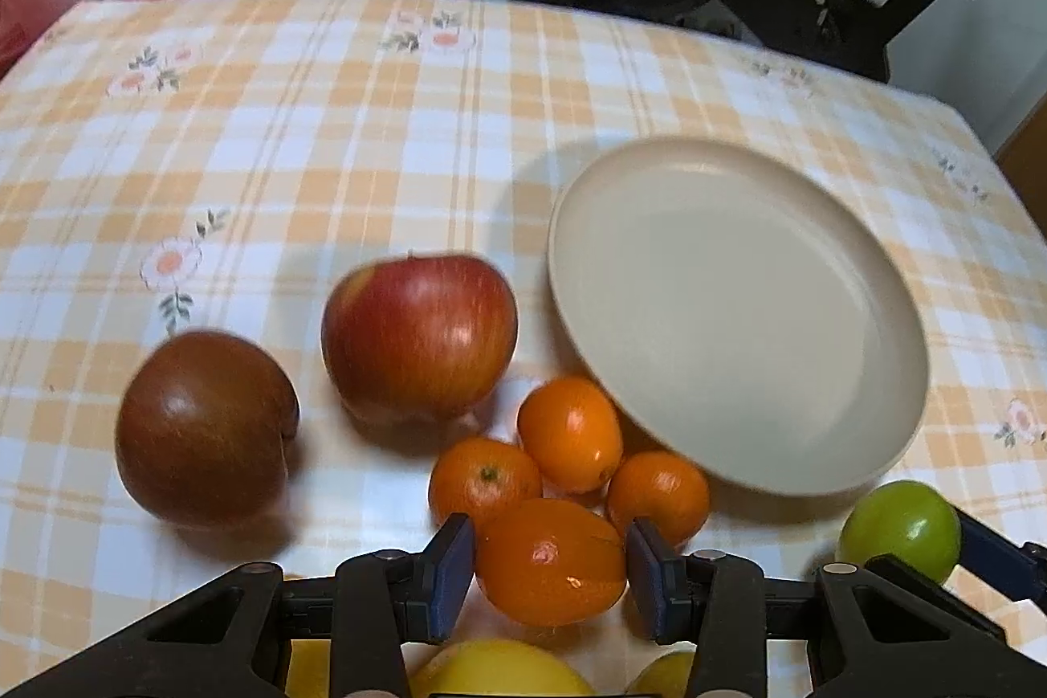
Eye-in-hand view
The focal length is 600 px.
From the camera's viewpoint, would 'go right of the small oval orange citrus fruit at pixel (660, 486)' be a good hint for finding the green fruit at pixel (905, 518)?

Yes.

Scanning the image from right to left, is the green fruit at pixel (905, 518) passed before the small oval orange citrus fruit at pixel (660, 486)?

Yes.

